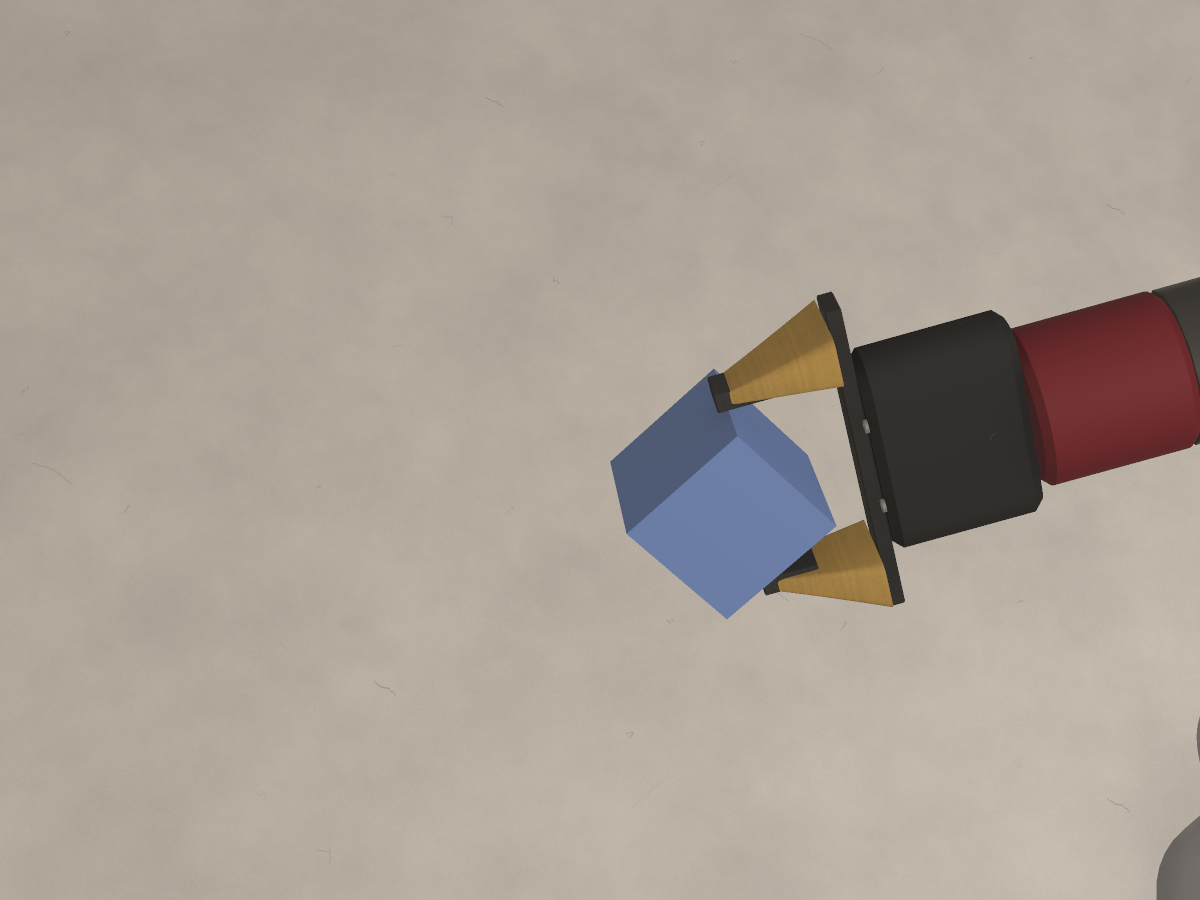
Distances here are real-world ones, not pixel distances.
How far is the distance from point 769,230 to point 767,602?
19.6 cm

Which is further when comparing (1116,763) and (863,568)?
(1116,763)

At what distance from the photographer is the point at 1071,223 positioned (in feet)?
3.304

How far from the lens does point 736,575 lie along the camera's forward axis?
2.411ft

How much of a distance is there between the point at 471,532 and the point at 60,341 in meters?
0.202

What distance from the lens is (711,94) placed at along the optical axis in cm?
101.9

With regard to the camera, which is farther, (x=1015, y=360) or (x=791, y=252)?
(x=791, y=252)

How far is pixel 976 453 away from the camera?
735 millimetres

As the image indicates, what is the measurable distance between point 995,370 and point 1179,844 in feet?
0.791

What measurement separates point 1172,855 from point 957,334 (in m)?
0.259

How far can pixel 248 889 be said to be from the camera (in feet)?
2.625

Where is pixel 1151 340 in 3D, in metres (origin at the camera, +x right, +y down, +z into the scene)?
(0.193, -0.038, 0.717)

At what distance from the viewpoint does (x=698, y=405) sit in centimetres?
74.4

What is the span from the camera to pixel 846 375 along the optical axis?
2.371ft

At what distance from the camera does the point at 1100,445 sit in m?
0.722

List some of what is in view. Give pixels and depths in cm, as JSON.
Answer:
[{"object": "block", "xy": [720, 498], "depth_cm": 71.9}]

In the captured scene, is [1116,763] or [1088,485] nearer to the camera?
[1116,763]

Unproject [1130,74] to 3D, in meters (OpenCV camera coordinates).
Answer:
(0.273, -0.194, 1.059)
